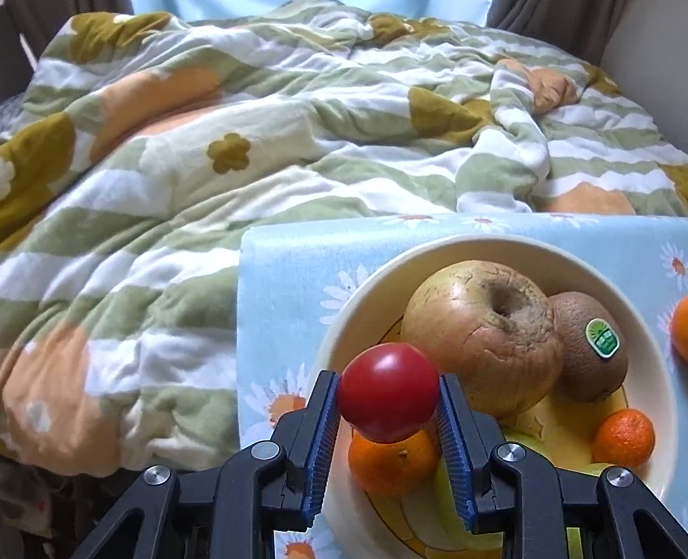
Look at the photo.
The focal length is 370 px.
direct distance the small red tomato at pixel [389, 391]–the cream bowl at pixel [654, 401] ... 17 cm
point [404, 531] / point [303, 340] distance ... 11 cm
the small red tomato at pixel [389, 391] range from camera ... 10 cm
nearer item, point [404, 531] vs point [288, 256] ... Point [404, 531]
